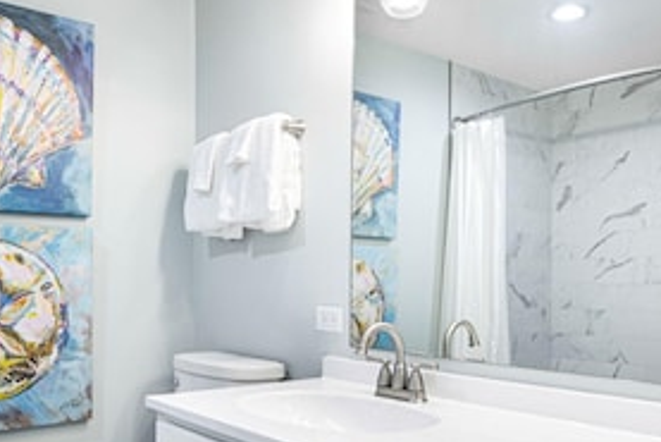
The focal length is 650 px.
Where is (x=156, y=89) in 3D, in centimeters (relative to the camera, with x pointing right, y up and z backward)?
(-68, 49, -259)

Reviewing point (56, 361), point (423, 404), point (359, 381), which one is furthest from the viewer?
point (56, 361)

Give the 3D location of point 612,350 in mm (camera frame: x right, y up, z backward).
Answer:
(570, -265, -1287)

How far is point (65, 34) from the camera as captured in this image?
2342mm

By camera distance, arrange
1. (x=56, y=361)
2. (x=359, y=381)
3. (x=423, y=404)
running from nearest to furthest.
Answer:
(x=423, y=404) → (x=359, y=381) → (x=56, y=361)

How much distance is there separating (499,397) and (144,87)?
5.93ft

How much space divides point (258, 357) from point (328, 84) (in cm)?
93

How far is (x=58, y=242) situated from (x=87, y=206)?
0.16m

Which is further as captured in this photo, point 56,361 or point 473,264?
point 56,361

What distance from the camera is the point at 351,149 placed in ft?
6.39

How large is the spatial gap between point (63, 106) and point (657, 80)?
1.85 meters

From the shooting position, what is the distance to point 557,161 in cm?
143

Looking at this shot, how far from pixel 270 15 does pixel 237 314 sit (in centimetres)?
104

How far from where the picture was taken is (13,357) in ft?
6.95

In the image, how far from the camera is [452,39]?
1722 millimetres

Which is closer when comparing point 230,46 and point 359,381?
point 359,381

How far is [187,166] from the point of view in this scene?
2.63 m

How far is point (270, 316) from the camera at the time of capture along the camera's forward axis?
86.0 inches

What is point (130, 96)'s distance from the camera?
98.9 inches

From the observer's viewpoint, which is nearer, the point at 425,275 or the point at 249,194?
the point at 425,275

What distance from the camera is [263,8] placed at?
2330 millimetres

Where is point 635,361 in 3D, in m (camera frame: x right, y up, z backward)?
(0.60, -0.28, -1.25)

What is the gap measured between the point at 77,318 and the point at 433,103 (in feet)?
4.69
